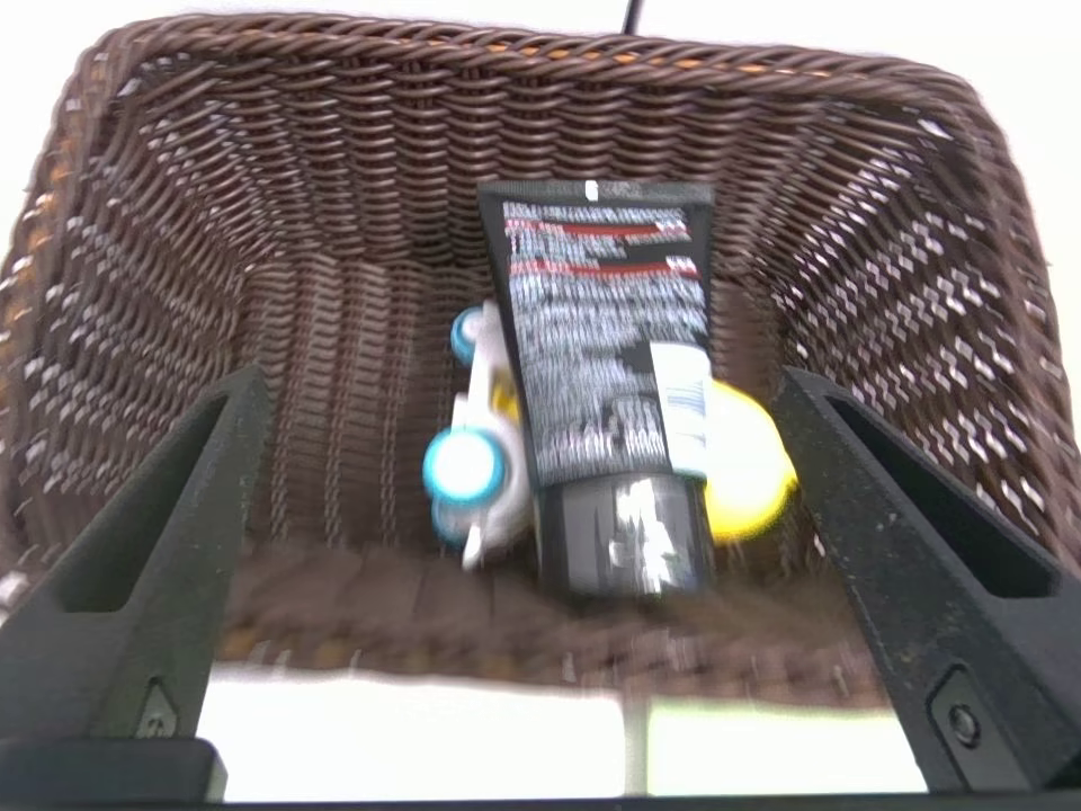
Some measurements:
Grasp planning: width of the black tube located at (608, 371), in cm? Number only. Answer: 5.5
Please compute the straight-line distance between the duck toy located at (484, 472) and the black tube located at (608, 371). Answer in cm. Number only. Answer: 4.8
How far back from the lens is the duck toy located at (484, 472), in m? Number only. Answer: 0.221
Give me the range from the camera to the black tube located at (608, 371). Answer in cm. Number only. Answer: 20.5
